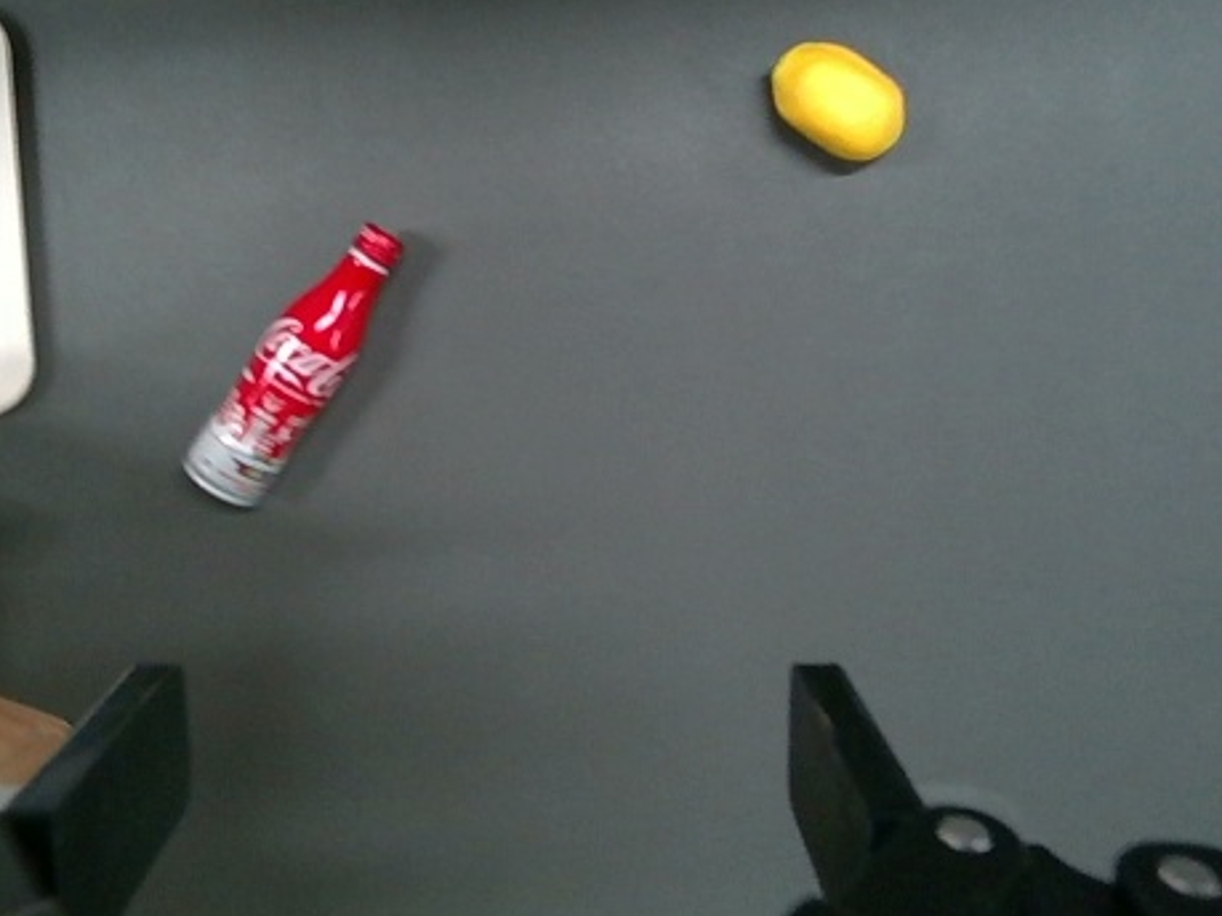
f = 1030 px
### What is the real-world size of the yellow lemon at its longest?
8.4 centimeters

### Give the pixel coordinates of a red soda bottle.
291,366

